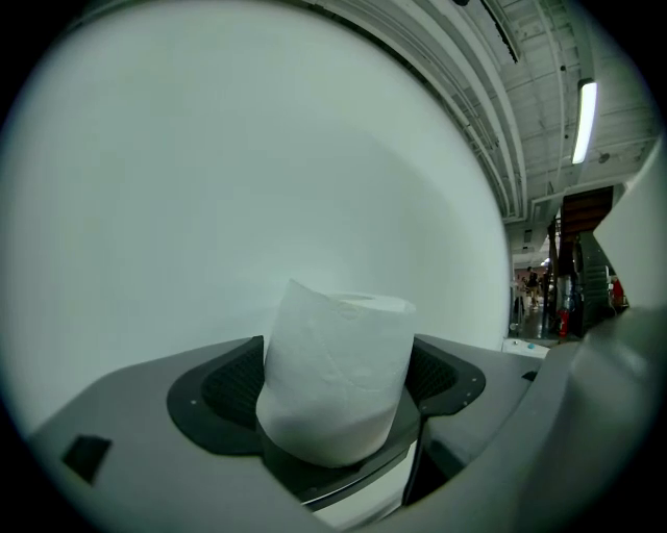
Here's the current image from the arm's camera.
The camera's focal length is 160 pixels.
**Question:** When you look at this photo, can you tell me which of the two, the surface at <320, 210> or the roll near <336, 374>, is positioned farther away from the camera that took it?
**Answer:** surface at <320, 210>

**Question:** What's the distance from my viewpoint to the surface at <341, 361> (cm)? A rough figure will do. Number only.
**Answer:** 7

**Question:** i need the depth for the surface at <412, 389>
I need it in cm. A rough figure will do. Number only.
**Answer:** 7

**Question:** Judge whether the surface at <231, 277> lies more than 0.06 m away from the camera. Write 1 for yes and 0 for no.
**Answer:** 1

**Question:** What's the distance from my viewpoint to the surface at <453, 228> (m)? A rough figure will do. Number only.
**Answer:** 0.30

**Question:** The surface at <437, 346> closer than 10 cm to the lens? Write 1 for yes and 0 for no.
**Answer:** 1

